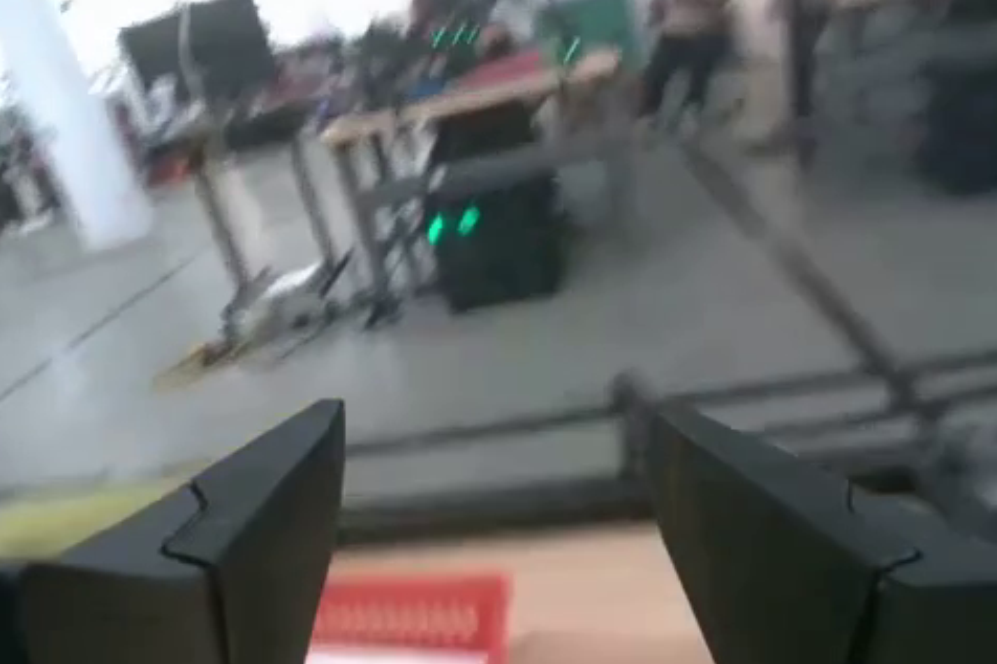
The red basket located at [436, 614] is the target. How far do I shift sideways and vertically to align? Round it. Spell it out.
Answer: One centimetre to the left / sixteen centimetres down
How far forward is the red basket, measured from the fingertips along where the gripper points? Round it. Spell it out.
Answer: Twelve centimetres
